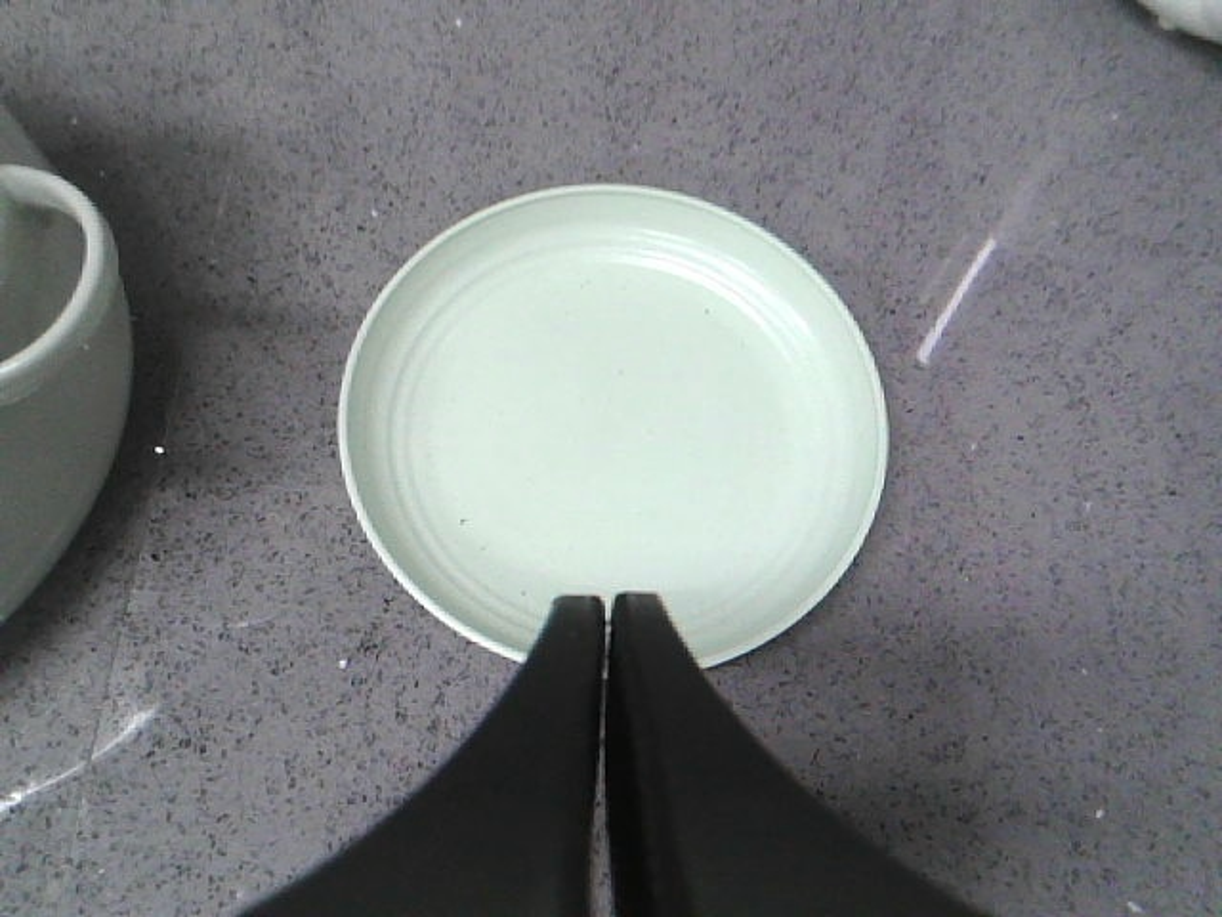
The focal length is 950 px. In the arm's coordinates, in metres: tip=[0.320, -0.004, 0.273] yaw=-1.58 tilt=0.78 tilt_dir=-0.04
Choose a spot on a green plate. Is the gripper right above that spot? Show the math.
Green plate: at (608, 392)
Spot straight below the gripper: (575, 777)
Gap right in the image ≈ 0.008 m
Gap up in the image ≈ 0.140 m
Image right, in the arm's axes = (cos(yaw), sin(yaw)) = (cos(-1.58), sin(-1.58)) = (-0.009, -1.000)
Image up, in the arm's axes = (-sin(yaw), cos(yaw)) = (1.000, -0.009)
Move = gap right × image right + gap up × image up = 0.008 × (-0.009, -1.000) + 0.140 × (1.000, -0.009) = (0.140, -0.009) m
Target = tip + move = (0.320, -0.004) + (0.140, -0.009) = (0.460, -0.013) m
Distance to move = √(0.140² + (-0.009)²) = 0.140 m
Lined up (within 0.02 m)? 0.140 ≥ 0.02, so no
